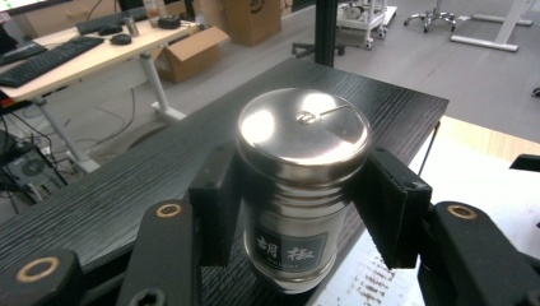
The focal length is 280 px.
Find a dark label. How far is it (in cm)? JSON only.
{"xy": [291, 254], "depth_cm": 8.8}
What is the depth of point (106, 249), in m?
0.172
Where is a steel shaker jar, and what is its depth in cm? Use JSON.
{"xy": [305, 133], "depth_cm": 7.4}
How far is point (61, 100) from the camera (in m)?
1.367
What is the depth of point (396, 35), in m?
2.639
